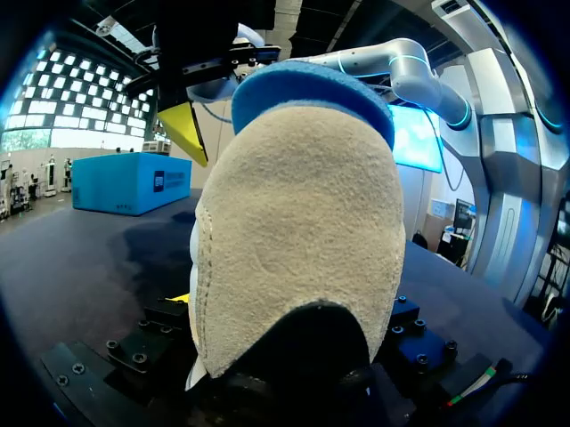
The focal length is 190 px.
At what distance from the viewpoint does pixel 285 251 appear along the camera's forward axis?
0.147 feet

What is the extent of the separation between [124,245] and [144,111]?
654.0 cm

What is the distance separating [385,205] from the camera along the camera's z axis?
0.049 metres

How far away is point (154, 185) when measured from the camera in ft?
1.263

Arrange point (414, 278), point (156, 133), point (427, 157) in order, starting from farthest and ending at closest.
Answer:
point (156, 133) > point (427, 157) > point (414, 278)

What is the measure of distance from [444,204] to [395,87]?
2621mm

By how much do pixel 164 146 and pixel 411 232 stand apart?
4.941 m

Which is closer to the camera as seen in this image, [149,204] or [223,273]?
[223,273]

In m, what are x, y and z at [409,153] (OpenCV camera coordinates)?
(1.235, -0.634, 1.472)

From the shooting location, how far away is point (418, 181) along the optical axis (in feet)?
6.653

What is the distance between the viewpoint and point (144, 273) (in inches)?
5.92

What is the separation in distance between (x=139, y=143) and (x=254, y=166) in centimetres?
633.2

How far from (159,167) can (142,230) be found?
224 mm

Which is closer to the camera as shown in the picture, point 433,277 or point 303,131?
point 303,131

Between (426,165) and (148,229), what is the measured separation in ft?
6.665

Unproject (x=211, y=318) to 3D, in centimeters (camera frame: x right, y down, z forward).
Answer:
(-2.0, 2.8, 4.4)

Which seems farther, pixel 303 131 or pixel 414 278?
pixel 414 278

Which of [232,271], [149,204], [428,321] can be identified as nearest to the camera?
[232,271]

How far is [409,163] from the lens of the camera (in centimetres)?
148.9

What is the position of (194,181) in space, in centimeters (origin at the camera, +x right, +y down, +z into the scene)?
(-123.3, -51.2, 237.9)

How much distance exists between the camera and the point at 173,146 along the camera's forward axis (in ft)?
7.449

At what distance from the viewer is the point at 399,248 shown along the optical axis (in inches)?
1.96

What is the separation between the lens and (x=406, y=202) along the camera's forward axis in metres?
2.219
